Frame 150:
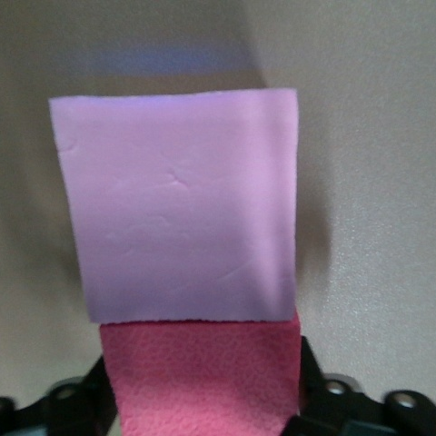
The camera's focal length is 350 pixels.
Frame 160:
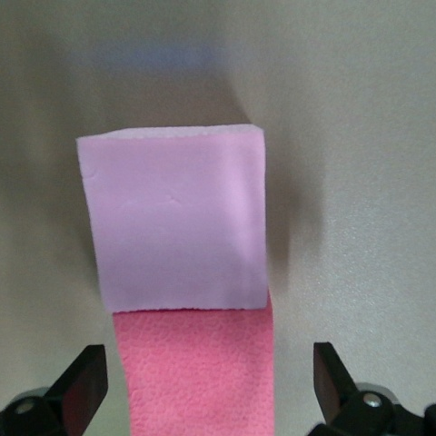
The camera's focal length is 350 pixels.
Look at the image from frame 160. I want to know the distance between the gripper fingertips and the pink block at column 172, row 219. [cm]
Approximately 7.6 cm.

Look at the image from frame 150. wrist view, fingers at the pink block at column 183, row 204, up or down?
The gripper should go up.

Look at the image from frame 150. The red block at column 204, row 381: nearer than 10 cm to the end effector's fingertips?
Yes.

